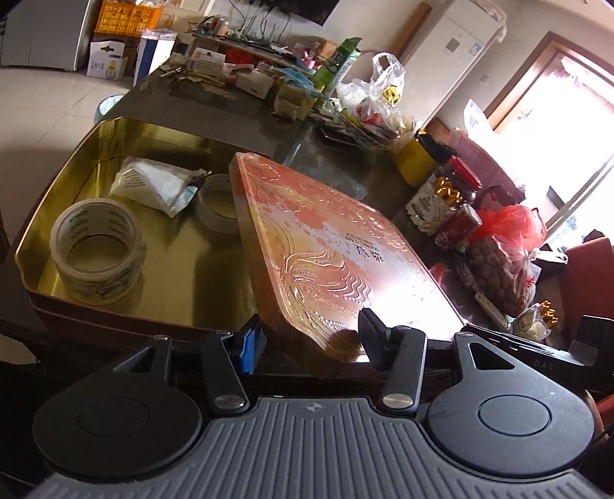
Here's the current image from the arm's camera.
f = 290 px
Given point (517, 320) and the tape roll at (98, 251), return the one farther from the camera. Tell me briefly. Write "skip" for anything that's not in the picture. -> My answer is point (517, 320).
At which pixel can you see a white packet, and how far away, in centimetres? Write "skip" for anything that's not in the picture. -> (154, 184), 27.7 cm
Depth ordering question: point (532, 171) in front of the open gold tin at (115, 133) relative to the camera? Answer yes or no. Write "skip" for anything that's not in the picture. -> No.
